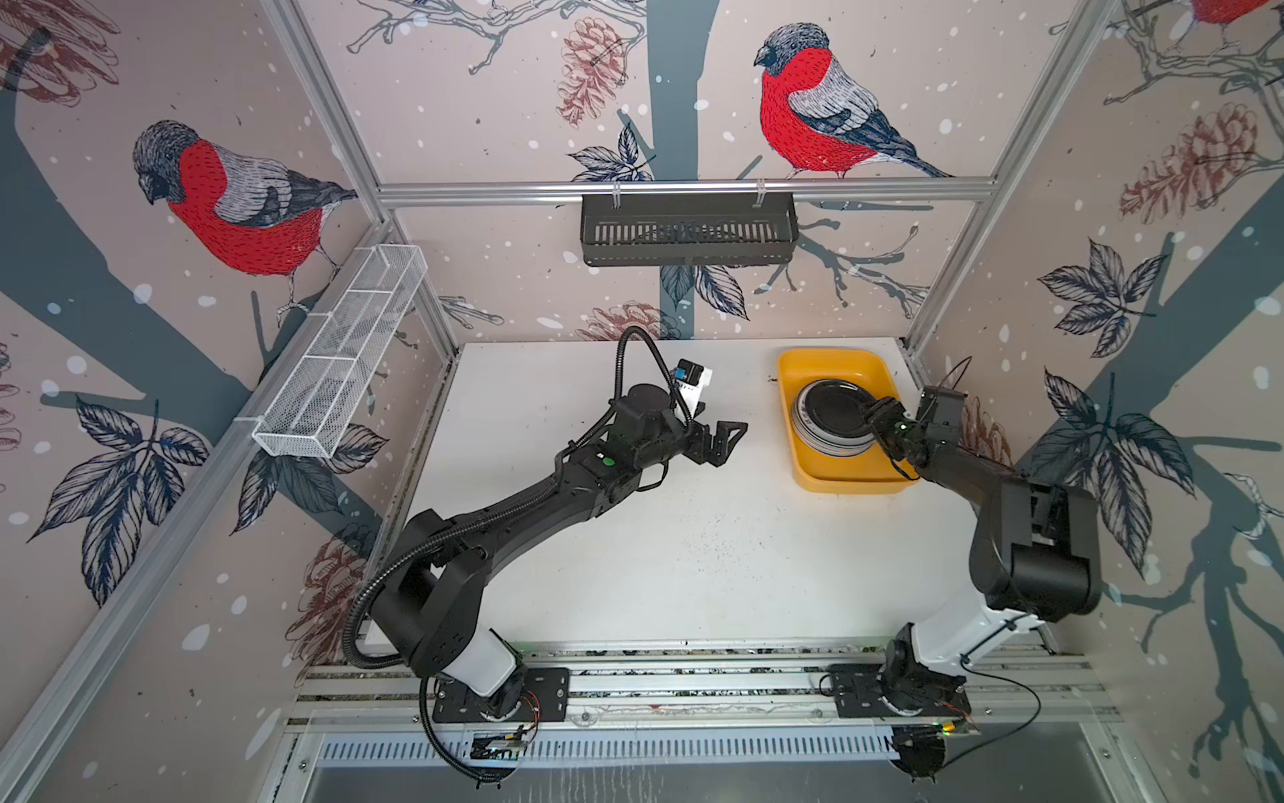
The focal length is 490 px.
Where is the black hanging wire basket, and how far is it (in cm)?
(723, 233), 106.9 cm
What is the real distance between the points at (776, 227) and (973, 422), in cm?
59.3
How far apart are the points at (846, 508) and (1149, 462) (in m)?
0.440
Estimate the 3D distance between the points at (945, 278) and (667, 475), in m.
0.821
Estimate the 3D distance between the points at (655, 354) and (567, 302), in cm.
56.9
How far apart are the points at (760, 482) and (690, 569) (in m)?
0.225
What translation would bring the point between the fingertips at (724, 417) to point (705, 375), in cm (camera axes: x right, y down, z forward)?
-3.9, -6.7, -8.5
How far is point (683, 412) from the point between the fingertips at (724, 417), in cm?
14.1
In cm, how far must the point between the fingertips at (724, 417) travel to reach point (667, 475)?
14.3
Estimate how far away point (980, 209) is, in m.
0.968
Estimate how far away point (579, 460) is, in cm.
60.8
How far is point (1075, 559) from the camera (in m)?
0.470
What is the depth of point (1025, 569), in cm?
47.2
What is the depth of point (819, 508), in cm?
95.4
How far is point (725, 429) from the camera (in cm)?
69.5
